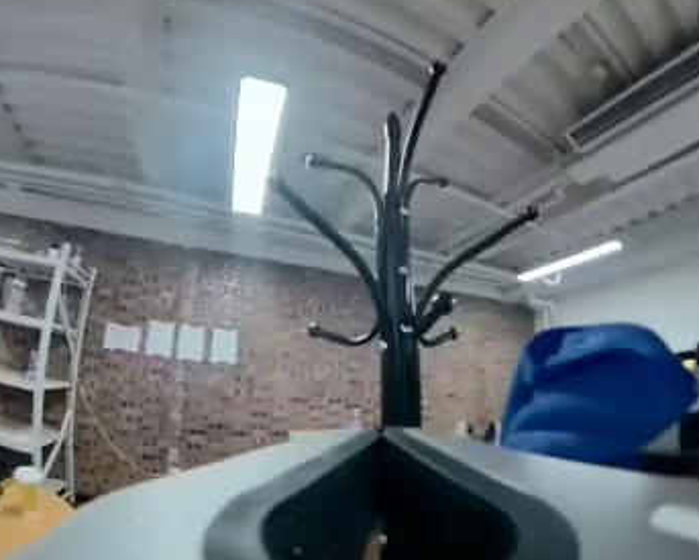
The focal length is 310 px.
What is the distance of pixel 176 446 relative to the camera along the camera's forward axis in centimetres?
199.6

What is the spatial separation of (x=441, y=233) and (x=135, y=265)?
288.5 centimetres

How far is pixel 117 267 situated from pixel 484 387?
3856 millimetres

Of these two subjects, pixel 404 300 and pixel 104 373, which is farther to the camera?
pixel 104 373

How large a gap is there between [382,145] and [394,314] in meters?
1.96

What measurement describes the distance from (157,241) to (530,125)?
2937 mm

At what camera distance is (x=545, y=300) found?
3.64m

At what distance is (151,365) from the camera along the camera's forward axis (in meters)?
2.10

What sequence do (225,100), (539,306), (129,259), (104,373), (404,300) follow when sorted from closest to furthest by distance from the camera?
(404,300) < (225,100) < (104,373) < (129,259) < (539,306)

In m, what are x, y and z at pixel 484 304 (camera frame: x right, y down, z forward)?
(1.693, 0.311, 3.664)

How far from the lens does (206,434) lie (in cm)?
211.3

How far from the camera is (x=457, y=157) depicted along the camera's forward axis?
2.07m

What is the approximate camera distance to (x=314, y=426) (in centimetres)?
244.8

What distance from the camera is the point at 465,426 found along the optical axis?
7.035 feet

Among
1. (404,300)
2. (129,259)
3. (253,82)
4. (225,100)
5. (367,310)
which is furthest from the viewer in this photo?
(367,310)

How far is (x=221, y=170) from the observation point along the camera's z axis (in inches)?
91.01

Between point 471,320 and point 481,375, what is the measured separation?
2.175 ft

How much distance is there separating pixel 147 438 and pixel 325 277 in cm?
200.4

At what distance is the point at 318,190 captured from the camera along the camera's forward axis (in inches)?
102.54

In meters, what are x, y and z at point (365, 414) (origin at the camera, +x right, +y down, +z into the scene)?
(0.141, 1.224, 2.653)

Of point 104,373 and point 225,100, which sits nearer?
point 225,100

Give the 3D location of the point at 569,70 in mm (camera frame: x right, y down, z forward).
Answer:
(1183, -1151, 1247)

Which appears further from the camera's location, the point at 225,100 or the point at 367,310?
the point at 367,310
